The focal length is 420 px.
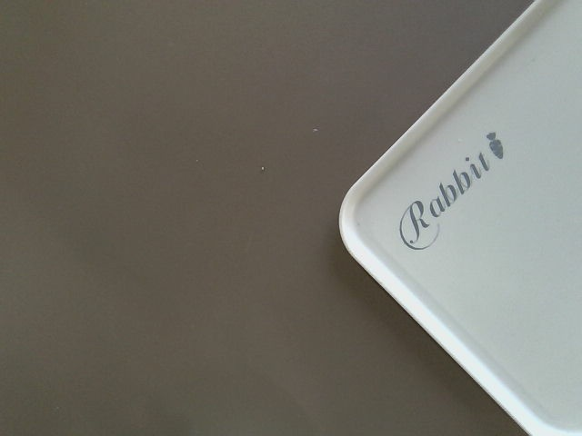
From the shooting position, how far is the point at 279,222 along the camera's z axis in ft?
0.993

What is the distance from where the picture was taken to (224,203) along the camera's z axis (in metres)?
0.312

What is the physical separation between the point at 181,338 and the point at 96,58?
23.0 cm

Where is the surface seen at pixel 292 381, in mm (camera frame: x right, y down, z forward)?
(0, 121, 308)

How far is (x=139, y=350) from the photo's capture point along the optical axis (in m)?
0.339

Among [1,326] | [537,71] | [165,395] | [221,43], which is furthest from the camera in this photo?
[1,326]

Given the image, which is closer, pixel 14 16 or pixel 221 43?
pixel 221 43

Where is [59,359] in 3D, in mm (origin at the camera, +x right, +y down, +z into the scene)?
(-199, 122, 359)

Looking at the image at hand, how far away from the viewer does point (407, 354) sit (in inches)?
11.29

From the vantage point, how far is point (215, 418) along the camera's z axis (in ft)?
1.070

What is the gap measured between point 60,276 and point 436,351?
0.302 meters

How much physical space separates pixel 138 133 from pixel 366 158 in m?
0.176

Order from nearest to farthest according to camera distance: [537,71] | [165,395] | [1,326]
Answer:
[537,71] → [165,395] → [1,326]

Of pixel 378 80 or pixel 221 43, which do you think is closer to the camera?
pixel 378 80

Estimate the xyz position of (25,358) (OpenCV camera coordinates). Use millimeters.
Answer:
(-235, 125, 368)

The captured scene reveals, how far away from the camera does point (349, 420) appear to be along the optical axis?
0.300 metres

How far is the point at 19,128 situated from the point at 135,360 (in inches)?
8.54

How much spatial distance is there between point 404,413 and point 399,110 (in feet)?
0.679

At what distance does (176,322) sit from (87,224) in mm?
109

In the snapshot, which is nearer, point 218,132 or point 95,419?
point 218,132

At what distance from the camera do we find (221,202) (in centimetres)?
31.3

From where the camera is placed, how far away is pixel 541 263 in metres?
0.260

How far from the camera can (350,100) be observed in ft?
0.933
